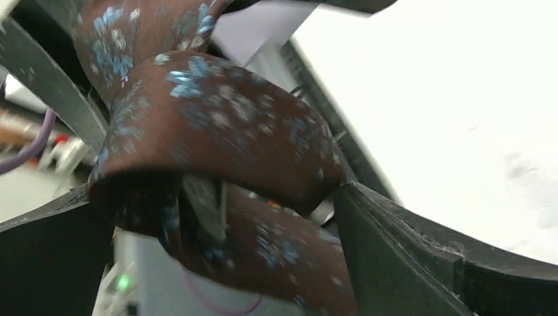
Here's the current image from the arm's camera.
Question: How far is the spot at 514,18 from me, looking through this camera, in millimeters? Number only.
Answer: 443

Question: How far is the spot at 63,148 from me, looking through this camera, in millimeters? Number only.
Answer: 1279

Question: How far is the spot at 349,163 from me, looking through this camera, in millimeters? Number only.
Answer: 533

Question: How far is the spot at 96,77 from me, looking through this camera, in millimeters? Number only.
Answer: 137

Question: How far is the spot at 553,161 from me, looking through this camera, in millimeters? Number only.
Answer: 378

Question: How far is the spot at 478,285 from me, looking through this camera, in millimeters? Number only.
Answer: 69

